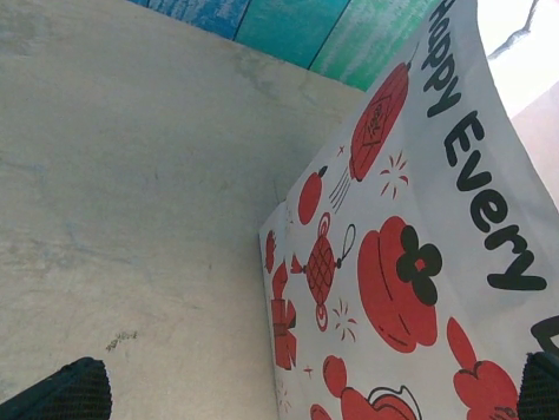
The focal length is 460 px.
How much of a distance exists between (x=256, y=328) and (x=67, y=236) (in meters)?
0.151

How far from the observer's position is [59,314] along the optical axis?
0.996 ft

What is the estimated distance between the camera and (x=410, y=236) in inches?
7.06

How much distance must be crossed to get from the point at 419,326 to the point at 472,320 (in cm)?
2.9

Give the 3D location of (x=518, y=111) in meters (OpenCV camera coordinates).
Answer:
(0.149, -0.061, 0.277)

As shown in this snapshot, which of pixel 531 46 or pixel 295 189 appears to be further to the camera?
pixel 295 189

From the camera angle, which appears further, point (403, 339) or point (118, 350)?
point (118, 350)

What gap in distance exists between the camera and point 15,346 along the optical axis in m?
0.285

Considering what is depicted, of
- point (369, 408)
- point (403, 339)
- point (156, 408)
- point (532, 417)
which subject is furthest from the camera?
point (156, 408)

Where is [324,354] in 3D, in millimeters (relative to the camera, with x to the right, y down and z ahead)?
(25, 79, 249)

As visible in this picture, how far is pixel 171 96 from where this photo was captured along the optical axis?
0.433 metres

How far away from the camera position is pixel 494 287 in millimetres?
143

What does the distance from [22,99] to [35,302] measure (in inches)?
6.49

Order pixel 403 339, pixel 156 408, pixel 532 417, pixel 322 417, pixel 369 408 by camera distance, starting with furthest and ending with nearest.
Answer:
pixel 156 408, pixel 322 417, pixel 369 408, pixel 403 339, pixel 532 417

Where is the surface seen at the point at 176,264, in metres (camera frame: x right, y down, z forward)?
(-0.077, 0.042, 0.353)

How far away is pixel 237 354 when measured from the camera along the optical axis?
33.7 cm

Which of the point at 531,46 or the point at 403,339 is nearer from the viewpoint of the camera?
the point at 403,339

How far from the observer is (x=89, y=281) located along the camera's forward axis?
32.2cm

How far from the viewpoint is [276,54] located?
0.543 metres

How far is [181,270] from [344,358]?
164 millimetres

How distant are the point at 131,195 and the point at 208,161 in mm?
77

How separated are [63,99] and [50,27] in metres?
0.079

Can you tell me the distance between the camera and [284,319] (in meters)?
0.310
